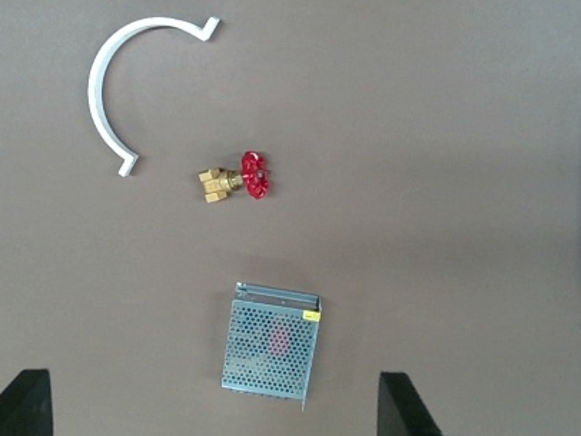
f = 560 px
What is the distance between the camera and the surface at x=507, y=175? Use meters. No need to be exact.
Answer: 0.63 m
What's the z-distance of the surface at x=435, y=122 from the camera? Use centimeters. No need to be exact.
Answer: 61 cm
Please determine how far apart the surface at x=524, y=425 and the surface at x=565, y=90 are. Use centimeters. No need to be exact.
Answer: 40 cm
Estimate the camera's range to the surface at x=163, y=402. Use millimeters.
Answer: 691 mm
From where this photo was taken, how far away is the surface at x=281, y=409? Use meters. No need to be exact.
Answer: 0.69 m
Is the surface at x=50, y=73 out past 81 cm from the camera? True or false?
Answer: false
